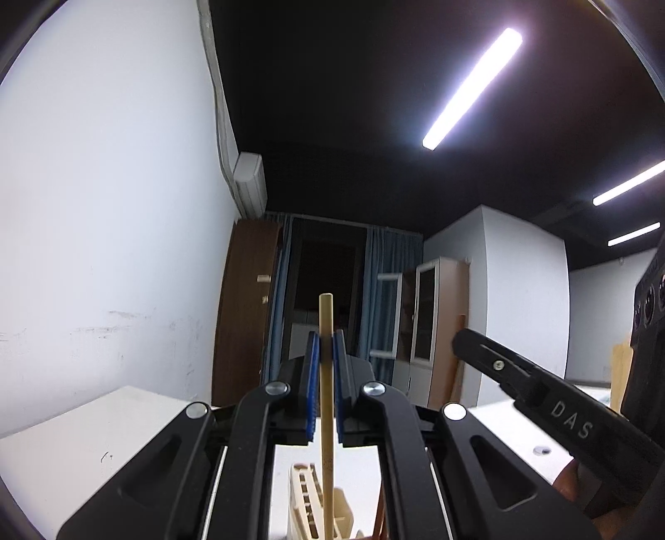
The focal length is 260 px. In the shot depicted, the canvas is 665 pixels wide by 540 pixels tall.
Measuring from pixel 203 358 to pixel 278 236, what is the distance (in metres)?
1.22

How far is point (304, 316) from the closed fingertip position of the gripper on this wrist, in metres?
3.23

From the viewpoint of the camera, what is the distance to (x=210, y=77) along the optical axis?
96.6cm

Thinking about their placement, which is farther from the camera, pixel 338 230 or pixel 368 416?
pixel 338 230

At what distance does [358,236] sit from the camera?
333.9 cm

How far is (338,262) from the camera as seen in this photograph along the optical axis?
11.069 ft

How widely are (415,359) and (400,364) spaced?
34.1cm

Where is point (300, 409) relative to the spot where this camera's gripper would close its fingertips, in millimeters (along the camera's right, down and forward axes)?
(-10, 9, -52)

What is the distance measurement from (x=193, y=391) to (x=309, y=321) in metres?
1.96

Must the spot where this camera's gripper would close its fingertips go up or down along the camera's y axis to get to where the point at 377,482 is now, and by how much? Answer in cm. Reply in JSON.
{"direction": "down", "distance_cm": 41.4}

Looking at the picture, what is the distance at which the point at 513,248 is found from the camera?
2.07 metres

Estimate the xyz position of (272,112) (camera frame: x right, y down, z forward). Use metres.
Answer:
(-0.466, -1.375, 1.732)

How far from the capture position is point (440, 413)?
0.233ft

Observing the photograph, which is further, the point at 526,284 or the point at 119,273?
the point at 526,284

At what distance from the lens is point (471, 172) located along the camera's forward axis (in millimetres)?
2054

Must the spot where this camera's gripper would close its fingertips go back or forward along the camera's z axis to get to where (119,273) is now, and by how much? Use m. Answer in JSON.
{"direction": "forward", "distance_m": 0.573}

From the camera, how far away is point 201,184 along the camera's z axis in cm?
133.7

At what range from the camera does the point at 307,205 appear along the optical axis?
303.8 cm

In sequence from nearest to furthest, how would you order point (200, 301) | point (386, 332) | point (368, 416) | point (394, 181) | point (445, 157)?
point (368, 416) → point (200, 301) → point (445, 157) → point (394, 181) → point (386, 332)

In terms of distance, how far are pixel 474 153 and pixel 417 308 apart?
1625 mm

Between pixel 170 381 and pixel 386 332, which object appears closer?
pixel 170 381

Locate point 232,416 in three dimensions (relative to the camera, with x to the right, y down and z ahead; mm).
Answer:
(-33, 47, 75)

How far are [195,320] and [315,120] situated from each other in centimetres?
181.0

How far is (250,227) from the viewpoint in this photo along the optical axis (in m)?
2.21

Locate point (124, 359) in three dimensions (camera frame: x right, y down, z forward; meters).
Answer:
(-0.819, 0.319, 0.734)

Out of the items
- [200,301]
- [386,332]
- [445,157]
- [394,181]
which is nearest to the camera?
[200,301]

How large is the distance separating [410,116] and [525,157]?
117.4cm
